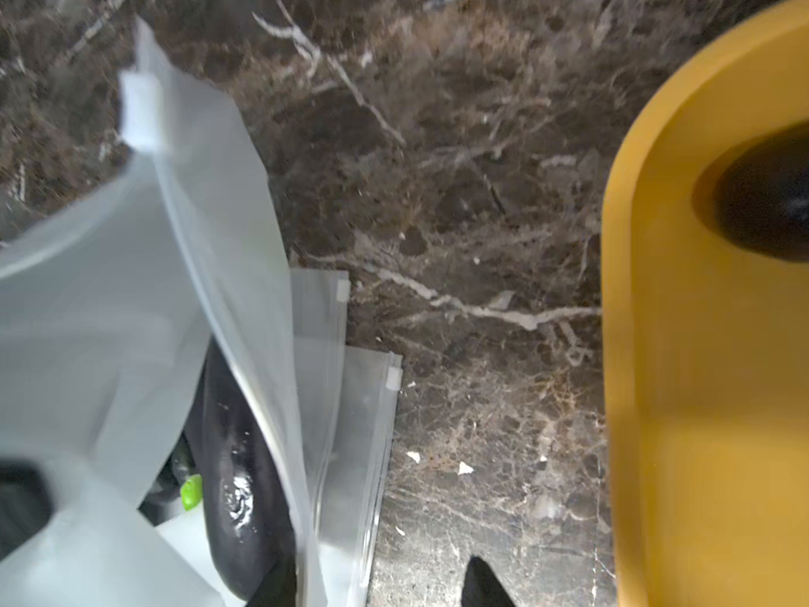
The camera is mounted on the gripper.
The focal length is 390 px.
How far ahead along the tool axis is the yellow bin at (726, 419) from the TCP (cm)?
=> Around 6.8 cm to go.
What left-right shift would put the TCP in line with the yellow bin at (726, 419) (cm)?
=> Best guess: 14.1 cm to the right.
